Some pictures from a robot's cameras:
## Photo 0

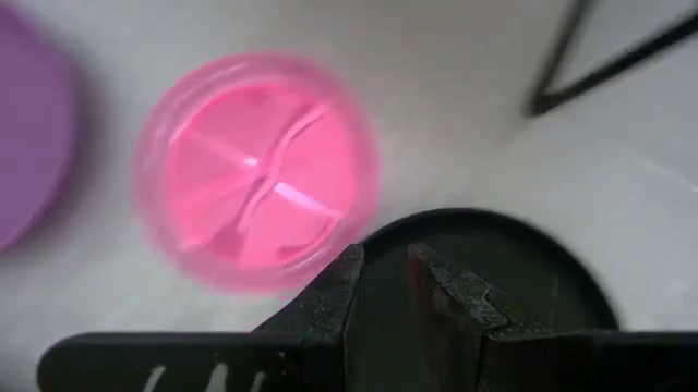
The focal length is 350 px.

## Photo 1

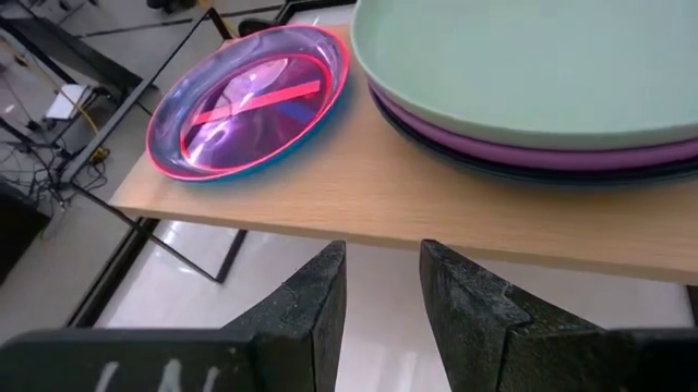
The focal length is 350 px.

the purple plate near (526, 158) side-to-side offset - Right 2.1 inches
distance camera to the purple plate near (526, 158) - 5.1 inches
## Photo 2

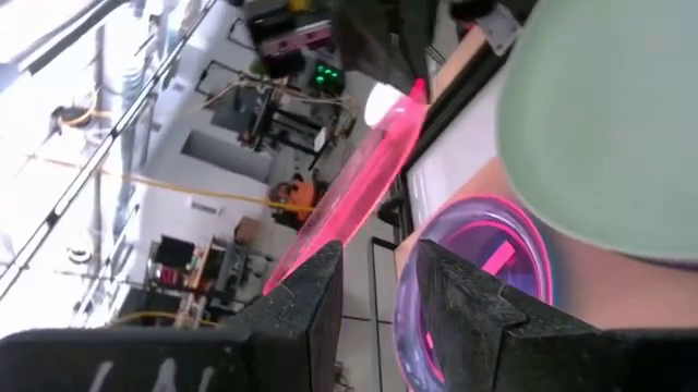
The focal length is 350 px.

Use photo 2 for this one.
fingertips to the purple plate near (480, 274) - 1.4 inches
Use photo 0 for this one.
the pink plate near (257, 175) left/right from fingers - Left 3.0 inches
